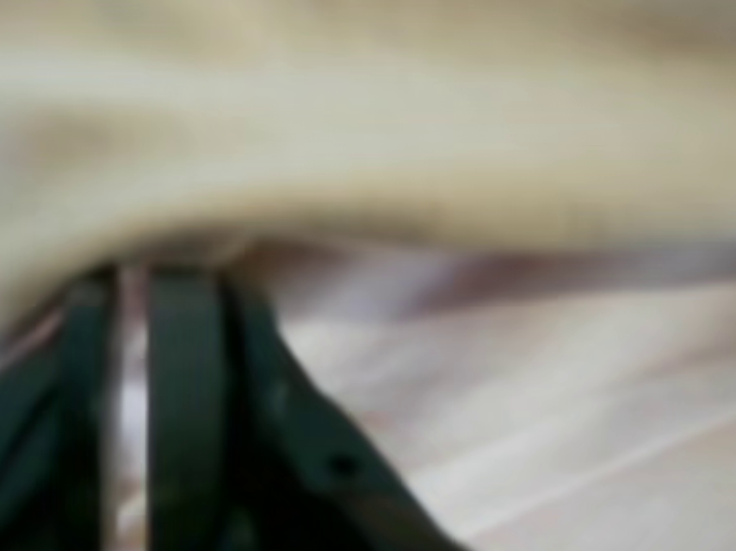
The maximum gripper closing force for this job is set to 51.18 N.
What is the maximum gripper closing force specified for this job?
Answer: 51.18 N
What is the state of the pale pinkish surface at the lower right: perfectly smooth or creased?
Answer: The pale pinkish surface appears creased.
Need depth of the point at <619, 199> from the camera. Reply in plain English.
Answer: From the lens, the point at <619, 199> is about 119 mm away.
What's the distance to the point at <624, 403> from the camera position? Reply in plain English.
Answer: The picture puts the point at <624, 403> at a depth of 124 mm.
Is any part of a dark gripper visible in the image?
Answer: Yes, dark gripper parts are visible at the lower left.
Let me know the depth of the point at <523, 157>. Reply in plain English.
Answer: Along the camera's viewing axis, the point at <523, 157> is 118 mm out.
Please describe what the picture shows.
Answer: The picture is a blurry close-up of dark gripper parts at the lower left, beneath a cream-coloured, fabric-like form and in front of a pale pinkish, creased surface.
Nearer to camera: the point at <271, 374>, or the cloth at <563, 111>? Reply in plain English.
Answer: Between the point at <271, 374> and the cloth at <563, 111>, the one more in the foreground is the point at <271, 374>.
